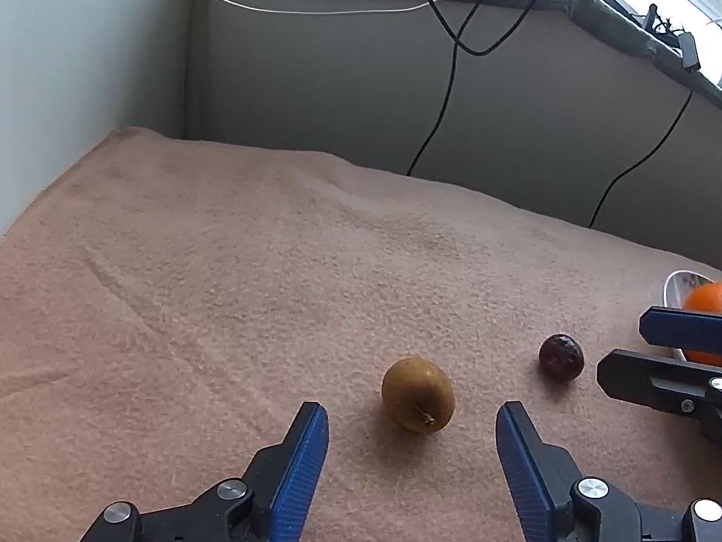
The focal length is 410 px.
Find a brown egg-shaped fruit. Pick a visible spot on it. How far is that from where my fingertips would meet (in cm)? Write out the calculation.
Where the fingertips would meet: pixel (411, 412), depth: about 13.1 cm
Brown egg-shaped fruit: pixel (418, 390), depth: about 14.4 cm
Ahead = object depth - fingertip depth = 14.4 - 13.1 = 1.3 cm
Right of the fingertips: about 0.2 cm
Down from the fingertips: about -0.5 cm
Straight-line distance = sqrt(ahead^2 + right^2 + down^2) = sqrt(1.3^2 + 0.2^2 + (-0.5)^2) = 1.4 cm
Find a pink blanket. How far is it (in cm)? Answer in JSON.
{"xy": [147, 330], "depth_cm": 14.6}
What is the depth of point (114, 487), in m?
0.10
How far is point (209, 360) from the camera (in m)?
0.15
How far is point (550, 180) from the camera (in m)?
0.44
